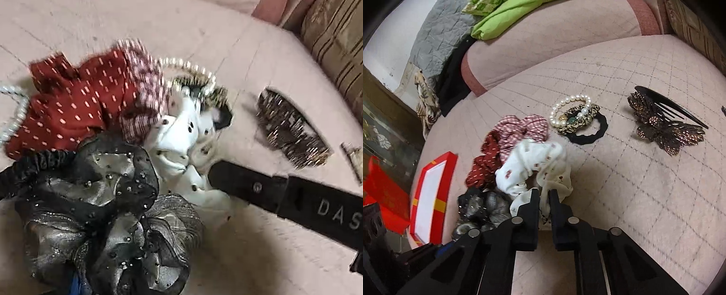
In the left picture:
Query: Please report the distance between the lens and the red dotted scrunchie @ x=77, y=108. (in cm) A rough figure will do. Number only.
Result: 15
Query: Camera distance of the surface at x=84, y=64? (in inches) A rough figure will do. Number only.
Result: 7
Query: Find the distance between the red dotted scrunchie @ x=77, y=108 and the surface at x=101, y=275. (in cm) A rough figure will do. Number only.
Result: 9
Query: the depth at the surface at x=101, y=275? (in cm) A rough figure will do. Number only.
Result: 10
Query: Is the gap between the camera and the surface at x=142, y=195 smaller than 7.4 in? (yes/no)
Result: Yes.
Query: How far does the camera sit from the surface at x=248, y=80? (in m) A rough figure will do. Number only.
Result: 0.36
